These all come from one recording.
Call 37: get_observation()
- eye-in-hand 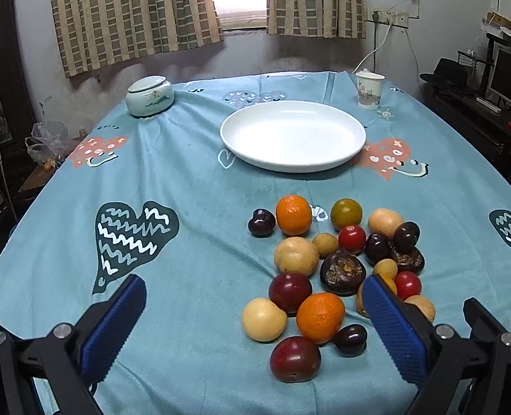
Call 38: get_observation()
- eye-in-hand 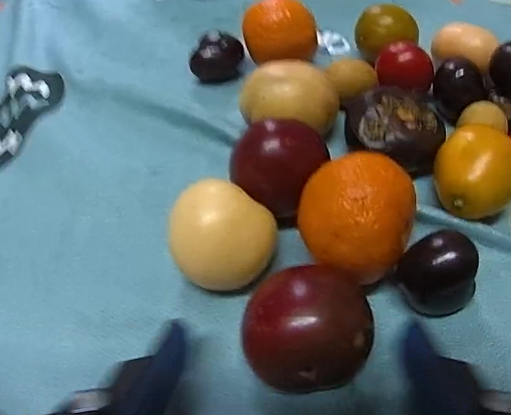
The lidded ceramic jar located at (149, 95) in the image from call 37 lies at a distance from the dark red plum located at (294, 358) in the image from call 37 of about 65cm.
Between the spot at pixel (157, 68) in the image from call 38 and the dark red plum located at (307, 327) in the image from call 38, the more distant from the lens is the spot at pixel (157, 68) in the image from call 38.
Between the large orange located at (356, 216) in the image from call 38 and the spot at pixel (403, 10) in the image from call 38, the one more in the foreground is the large orange located at (356, 216) in the image from call 38.
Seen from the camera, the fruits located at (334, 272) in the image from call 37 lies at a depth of 24cm.
